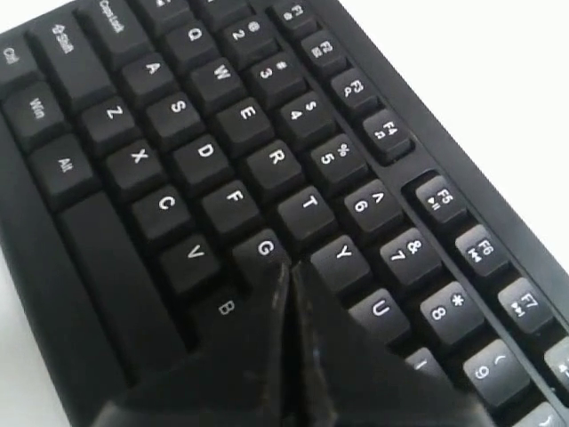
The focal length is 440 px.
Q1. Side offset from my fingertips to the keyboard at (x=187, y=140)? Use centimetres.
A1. left: 3.3

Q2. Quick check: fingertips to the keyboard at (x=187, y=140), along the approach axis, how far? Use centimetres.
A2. 4.1

